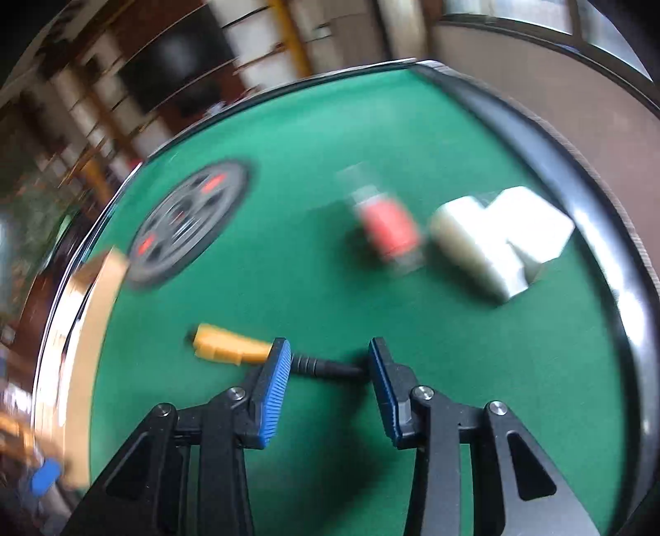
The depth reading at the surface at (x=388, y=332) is 5.2 inches.
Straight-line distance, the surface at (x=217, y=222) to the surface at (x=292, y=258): 4.4 inches.
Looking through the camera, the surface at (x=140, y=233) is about 11.8 inches away.
